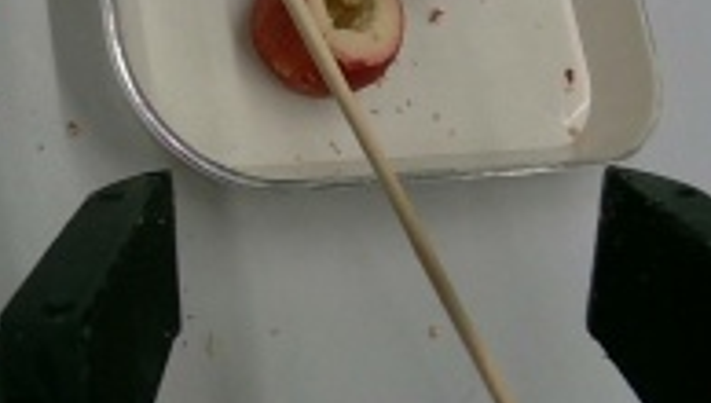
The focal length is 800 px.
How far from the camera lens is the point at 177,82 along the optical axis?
0.16m

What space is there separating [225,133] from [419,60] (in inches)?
2.23

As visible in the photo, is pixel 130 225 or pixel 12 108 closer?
pixel 130 225

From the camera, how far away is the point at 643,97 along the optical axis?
216mm

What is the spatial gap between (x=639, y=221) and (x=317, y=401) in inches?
3.57

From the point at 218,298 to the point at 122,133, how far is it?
37 mm

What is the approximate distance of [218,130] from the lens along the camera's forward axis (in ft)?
0.52

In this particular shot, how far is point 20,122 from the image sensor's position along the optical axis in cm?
14.0

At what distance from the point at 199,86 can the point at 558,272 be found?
0.11 metres

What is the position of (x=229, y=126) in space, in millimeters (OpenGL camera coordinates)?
(-26, 15, -160)

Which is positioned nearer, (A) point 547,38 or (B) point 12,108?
(B) point 12,108

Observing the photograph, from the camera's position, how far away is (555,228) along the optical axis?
8.32 inches

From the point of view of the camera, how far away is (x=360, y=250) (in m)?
0.18

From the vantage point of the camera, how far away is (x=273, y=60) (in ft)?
0.53

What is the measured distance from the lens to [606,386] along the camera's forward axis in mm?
209

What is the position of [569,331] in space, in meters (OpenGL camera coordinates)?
(0.054, -0.033, -0.206)

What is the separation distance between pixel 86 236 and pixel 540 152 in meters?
0.15

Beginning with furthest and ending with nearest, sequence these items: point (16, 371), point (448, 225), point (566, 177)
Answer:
point (566, 177) > point (448, 225) > point (16, 371)

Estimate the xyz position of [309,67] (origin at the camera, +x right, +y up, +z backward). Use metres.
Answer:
(-0.009, 0.027, -0.158)

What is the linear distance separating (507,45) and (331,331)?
0.09 meters

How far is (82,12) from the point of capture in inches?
5.94

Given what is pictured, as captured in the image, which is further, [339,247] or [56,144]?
[339,247]

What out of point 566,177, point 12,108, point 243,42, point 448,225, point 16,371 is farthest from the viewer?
point 566,177
